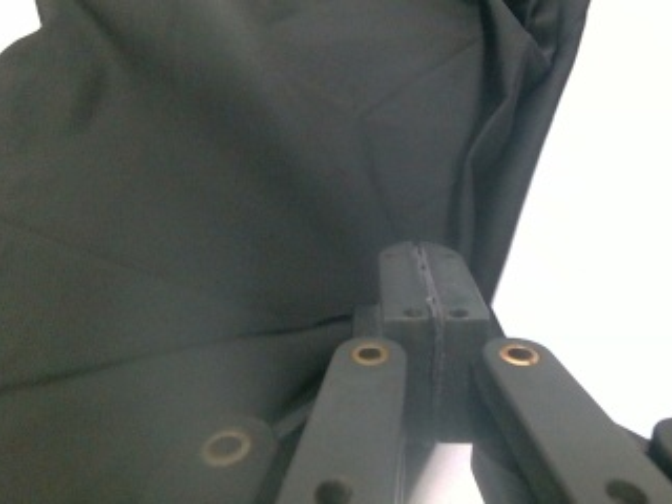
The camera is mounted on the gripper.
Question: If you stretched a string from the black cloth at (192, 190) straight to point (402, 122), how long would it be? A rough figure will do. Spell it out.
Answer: Three inches.

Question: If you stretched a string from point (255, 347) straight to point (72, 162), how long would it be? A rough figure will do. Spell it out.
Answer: Four inches.

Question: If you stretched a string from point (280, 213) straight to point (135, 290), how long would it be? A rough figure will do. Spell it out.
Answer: Two inches.

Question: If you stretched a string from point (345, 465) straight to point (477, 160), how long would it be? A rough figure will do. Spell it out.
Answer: Five inches.

